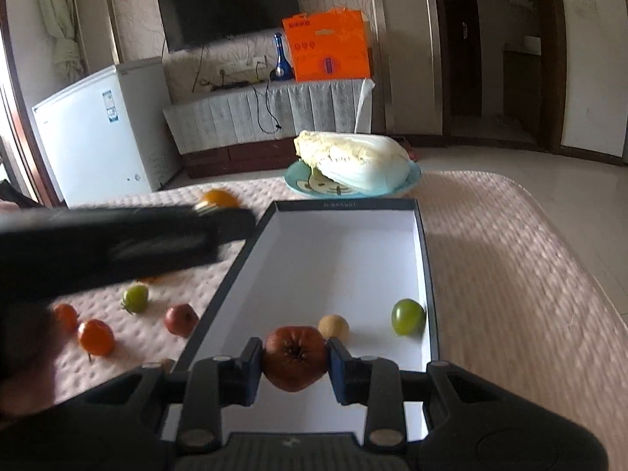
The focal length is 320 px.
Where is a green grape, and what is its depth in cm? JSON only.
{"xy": [407, 313], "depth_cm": 23.9}
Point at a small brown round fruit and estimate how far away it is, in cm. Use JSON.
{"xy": [295, 356], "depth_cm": 12.3}
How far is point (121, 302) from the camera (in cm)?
31.5
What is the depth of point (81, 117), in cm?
150.7
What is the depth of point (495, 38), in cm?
214.0
